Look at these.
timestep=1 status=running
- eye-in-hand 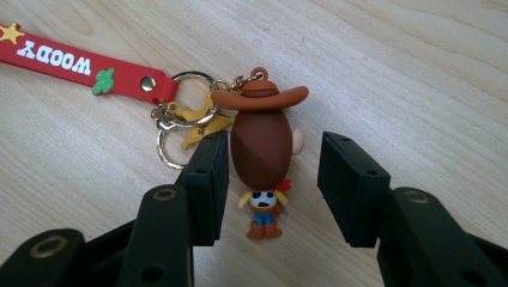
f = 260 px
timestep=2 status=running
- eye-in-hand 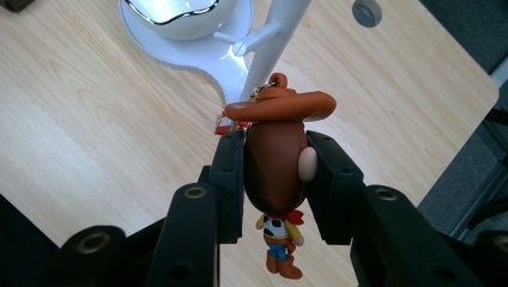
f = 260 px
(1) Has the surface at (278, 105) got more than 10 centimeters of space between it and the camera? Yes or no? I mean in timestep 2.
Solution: No.
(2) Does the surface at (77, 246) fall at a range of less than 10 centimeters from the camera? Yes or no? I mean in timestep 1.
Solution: Yes.
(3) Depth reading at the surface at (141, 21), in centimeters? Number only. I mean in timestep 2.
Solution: 27.2
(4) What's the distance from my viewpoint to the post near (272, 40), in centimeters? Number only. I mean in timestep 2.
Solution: 16.7
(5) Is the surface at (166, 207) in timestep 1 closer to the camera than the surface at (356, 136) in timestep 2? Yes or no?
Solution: Yes.
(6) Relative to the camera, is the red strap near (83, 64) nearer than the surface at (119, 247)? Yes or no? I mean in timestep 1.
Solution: No.
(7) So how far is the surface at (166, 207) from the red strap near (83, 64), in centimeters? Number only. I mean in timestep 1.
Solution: 10.3
